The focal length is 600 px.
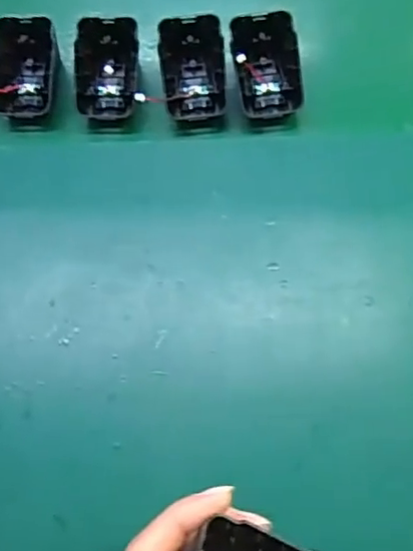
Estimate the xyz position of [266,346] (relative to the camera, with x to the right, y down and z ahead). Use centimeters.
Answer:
(3.4, 4.0, 34.0)

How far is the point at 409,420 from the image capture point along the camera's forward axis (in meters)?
0.33

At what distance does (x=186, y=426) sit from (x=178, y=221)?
126mm

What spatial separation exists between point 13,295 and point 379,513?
242 mm

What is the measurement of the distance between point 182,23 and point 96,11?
0.57 m

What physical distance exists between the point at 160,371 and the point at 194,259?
0.07 m

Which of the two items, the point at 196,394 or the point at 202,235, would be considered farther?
the point at 202,235

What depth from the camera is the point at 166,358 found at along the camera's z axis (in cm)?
34.5

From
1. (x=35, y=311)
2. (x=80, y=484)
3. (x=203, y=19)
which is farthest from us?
(x=203, y=19)

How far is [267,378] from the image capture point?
13.21 inches

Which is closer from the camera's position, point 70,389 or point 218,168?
point 70,389

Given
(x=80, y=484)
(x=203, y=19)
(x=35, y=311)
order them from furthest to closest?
(x=203, y=19) → (x=35, y=311) → (x=80, y=484)

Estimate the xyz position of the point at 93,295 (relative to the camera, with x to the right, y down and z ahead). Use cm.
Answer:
(-6.8, 1.2, 36.1)

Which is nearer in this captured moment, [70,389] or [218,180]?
[70,389]

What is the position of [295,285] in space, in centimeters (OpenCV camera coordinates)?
(5.2, 0.6, 35.2)

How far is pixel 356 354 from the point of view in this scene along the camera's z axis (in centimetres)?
33.7

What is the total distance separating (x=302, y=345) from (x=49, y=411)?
0.15 m

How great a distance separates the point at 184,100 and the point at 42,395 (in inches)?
8.48

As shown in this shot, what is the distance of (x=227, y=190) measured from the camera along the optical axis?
0.38m

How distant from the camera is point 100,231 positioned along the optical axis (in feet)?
1.24

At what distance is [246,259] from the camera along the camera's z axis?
0.36m

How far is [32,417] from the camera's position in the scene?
340 millimetres

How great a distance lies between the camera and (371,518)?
31.6 cm
